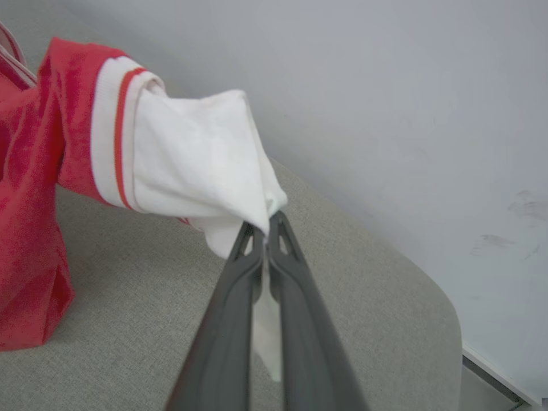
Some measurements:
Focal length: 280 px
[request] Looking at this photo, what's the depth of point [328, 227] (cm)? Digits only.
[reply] 39.9
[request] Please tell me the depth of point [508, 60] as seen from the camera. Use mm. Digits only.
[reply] 353
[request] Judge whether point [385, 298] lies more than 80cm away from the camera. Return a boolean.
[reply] False
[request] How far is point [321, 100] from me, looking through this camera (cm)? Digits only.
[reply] 49.2
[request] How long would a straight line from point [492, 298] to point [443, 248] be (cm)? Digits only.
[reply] 17.9
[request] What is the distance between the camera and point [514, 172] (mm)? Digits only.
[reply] 439
